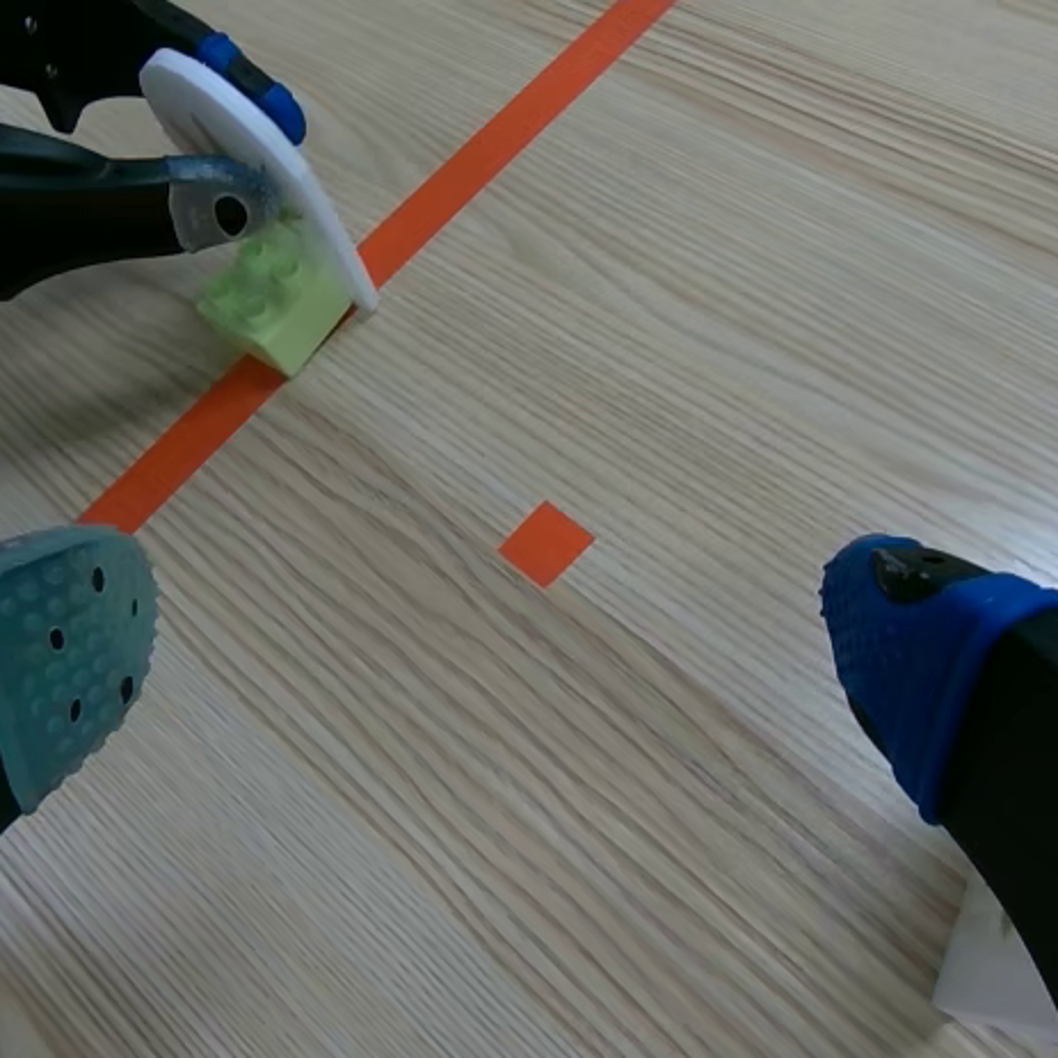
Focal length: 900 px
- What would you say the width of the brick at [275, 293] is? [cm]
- Something like 3.5 centimetres.
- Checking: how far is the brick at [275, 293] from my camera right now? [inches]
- Its depth is about 10.6 inches.
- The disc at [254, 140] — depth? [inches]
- It's 9.1 inches away.
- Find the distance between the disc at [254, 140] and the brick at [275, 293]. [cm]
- Around 4.8 centimetres, point to point.
